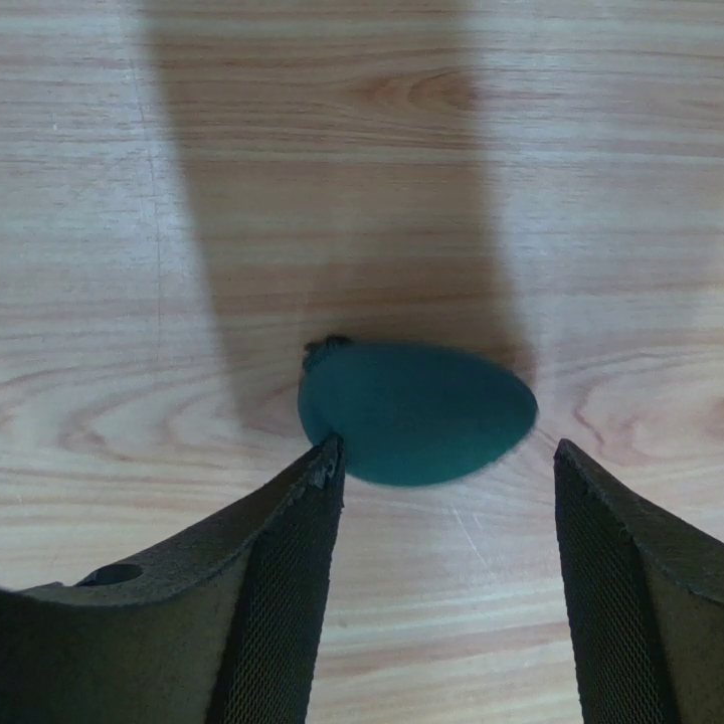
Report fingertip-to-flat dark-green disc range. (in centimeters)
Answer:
1.4
